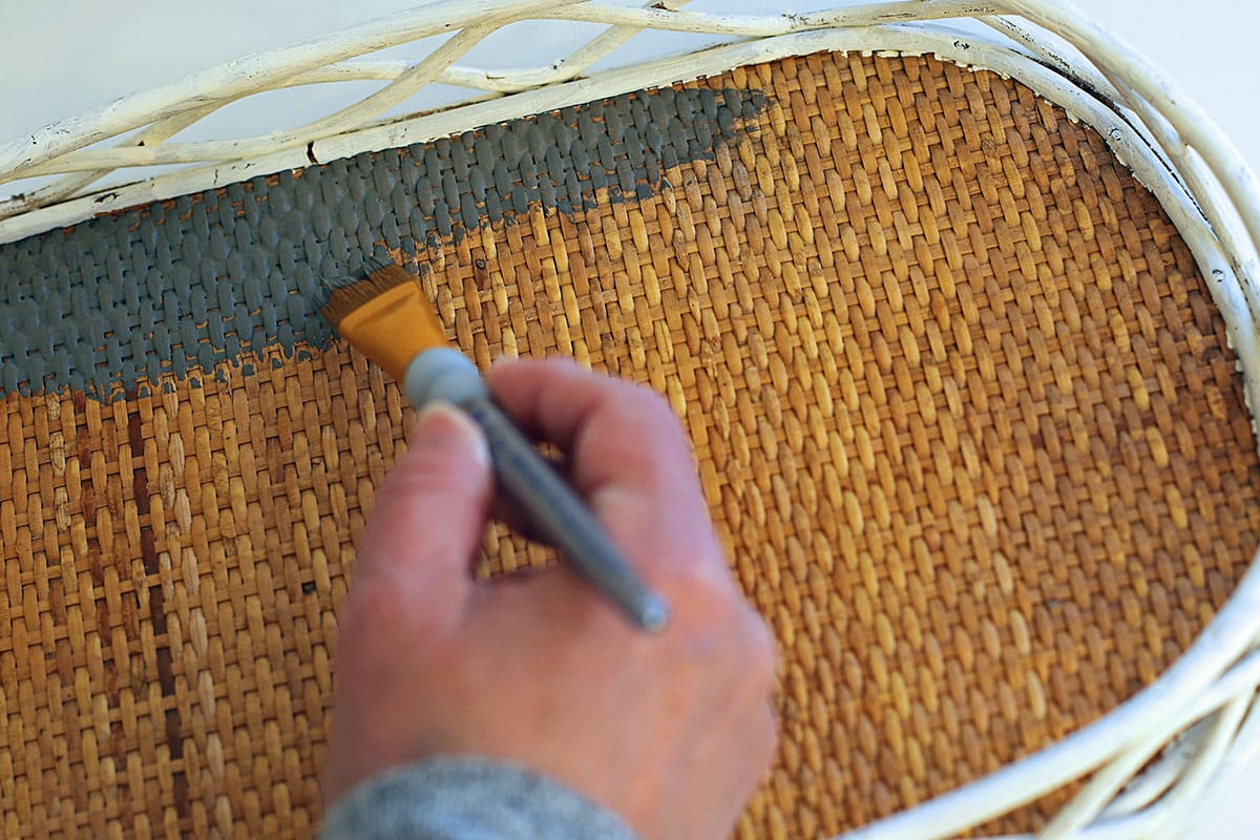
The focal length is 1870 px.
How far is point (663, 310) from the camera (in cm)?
51.7
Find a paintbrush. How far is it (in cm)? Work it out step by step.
Position in the image: (511, 454)
Endpoints: (353, 279), (660, 627)
Apparent size = √((660 - 353)² + (627 - 279)²) = 464 px
True size ≈ 10.8 cm
Depth = focal length × true size / apparent size = 1870 × 10.8 / 464 = 43.5 cm
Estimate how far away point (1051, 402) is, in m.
0.497
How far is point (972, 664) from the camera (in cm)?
47.5
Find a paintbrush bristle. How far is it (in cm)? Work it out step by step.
Position in the image: (361, 289)
Endpoints: (320, 314), (401, 267)
Apparent size = √((401 - 320)² + (314 - 267)²) = 94 px
True size ≈ 2.5 cm
Depth = focal length × true size / apparent size = 1870 × 2.5 / 94 = 49.7 cm
